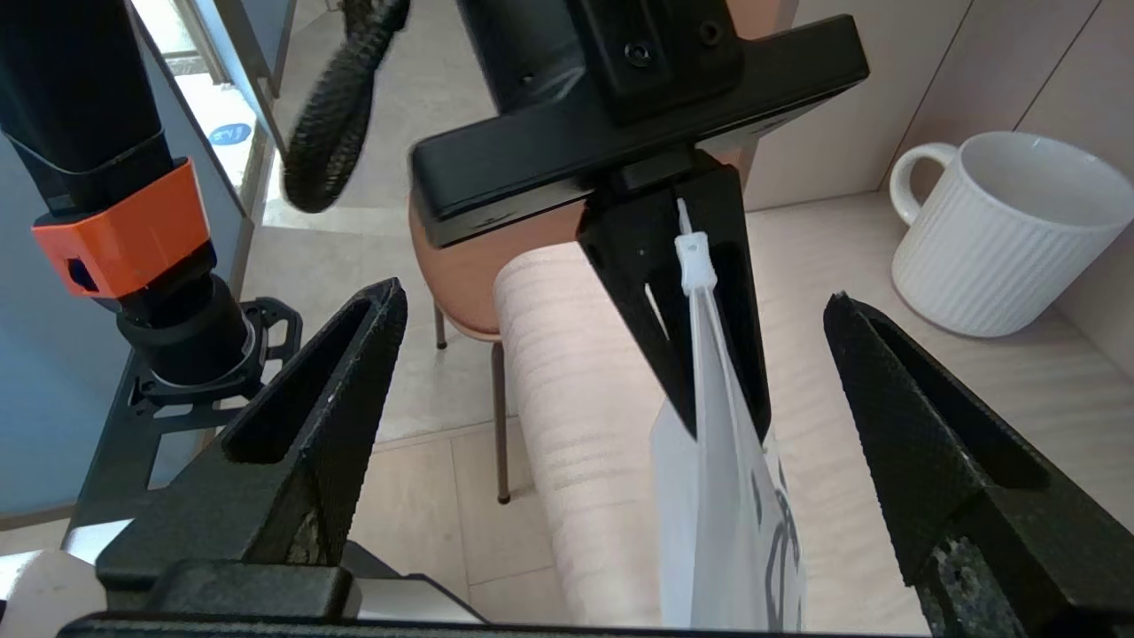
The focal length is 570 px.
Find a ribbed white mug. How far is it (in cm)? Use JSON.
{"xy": [1000, 229], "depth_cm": 30.2}
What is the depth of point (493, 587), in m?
0.97
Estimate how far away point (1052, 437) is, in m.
0.31
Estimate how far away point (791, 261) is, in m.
0.41
